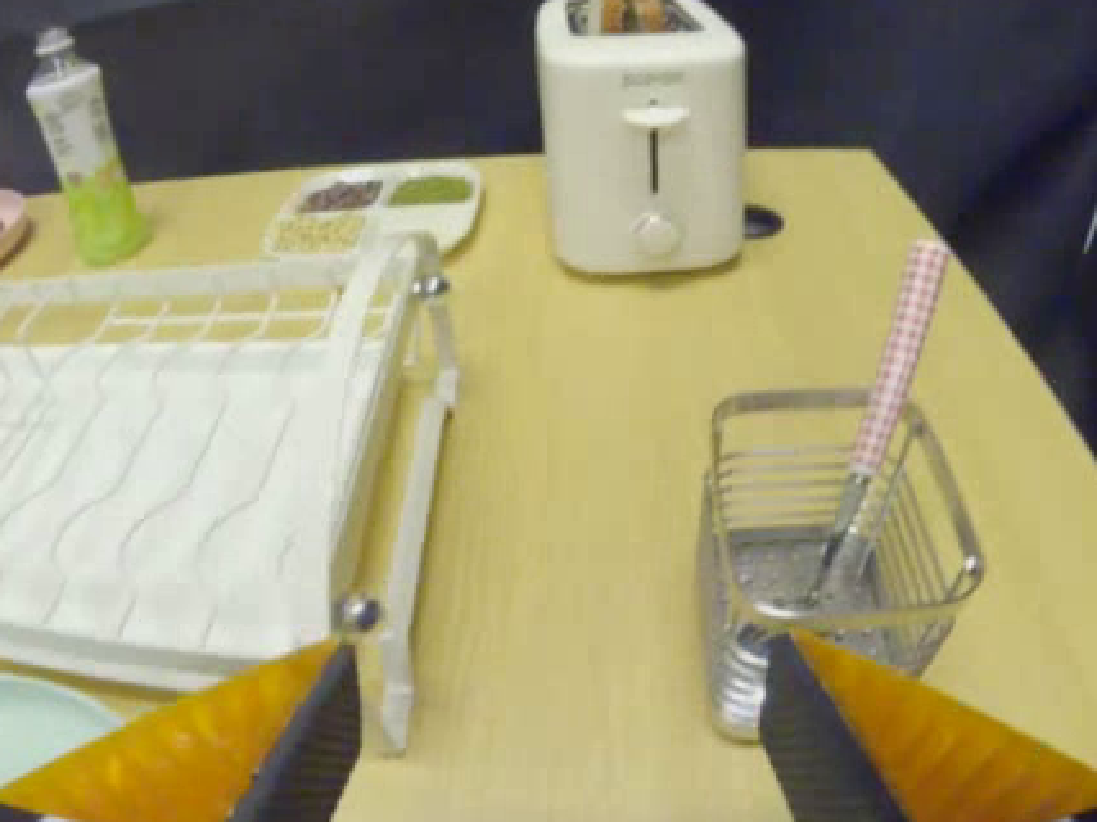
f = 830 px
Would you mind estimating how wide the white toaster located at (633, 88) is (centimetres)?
12

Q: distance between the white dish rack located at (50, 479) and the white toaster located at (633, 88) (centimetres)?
39

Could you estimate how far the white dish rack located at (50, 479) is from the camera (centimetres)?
35

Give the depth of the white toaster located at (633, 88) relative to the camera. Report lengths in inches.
17

